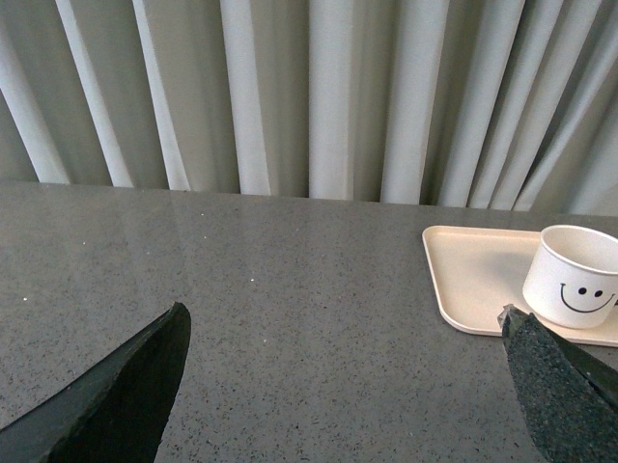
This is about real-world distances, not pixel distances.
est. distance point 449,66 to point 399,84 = 8.0 centimetres
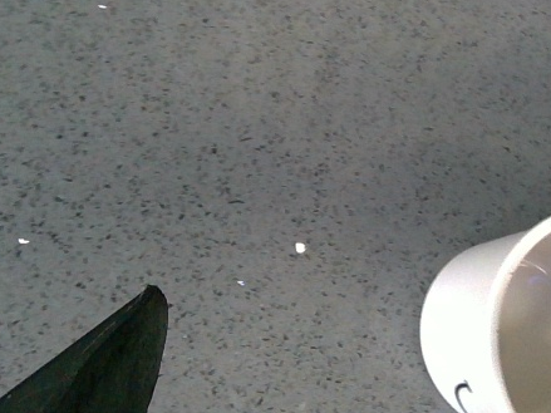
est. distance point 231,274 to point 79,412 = 16.0 centimetres
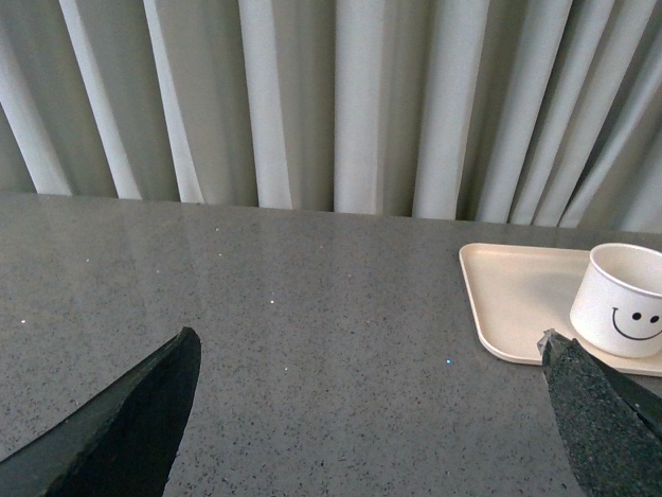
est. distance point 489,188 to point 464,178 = 4.3 centimetres
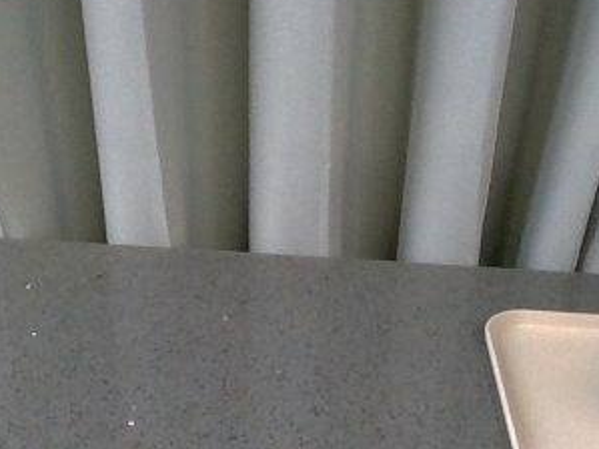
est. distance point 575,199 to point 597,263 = 6.8 centimetres
